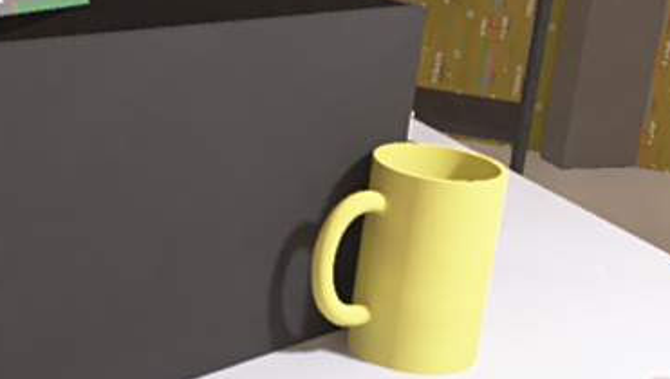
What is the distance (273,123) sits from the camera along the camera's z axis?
0.757 meters

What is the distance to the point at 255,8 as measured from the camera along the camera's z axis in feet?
2.927

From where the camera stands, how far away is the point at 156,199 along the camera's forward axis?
70.9 cm

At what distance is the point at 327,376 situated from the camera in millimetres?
789

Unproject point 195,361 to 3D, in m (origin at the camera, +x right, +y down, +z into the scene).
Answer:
(-0.065, 0.081, 0.762)

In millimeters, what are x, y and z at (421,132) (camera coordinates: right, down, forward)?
(68, -45, 1270)

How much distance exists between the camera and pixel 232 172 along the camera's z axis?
74.3cm

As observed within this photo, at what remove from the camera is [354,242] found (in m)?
0.836

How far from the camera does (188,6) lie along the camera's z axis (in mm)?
923

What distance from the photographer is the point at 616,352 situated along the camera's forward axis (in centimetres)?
86.8

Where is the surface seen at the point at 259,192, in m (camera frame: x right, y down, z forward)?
(-0.035, 0.001, 0.763)

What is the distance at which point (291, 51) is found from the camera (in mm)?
752
